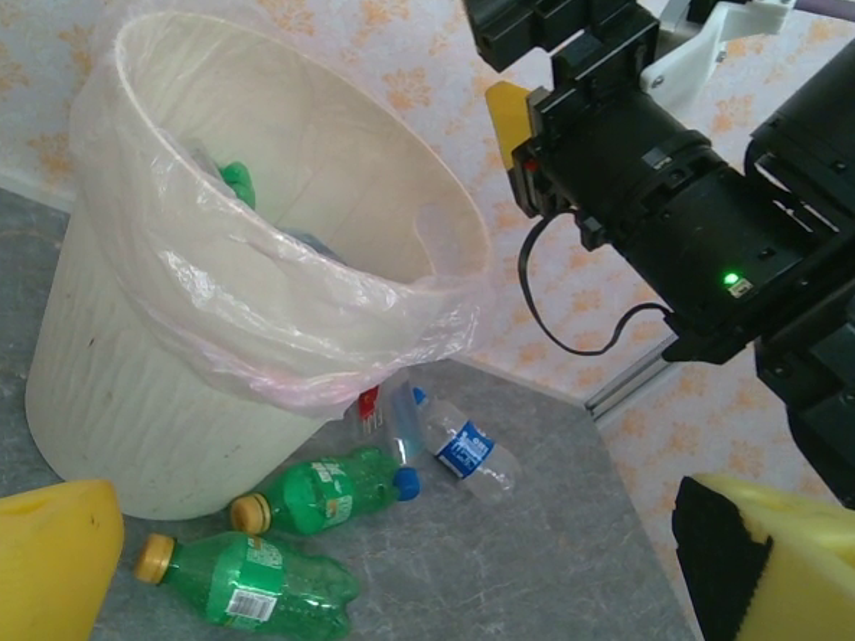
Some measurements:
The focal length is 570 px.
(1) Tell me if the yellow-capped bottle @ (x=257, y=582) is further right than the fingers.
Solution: No
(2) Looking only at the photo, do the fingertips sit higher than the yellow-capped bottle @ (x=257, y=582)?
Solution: Yes
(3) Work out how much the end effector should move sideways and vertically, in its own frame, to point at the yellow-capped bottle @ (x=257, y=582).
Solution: Left 9.3cm and down 27.5cm
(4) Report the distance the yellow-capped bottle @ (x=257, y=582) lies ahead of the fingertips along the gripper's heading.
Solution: Approx. 19.3cm
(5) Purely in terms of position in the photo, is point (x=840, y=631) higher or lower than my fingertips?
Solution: Lower
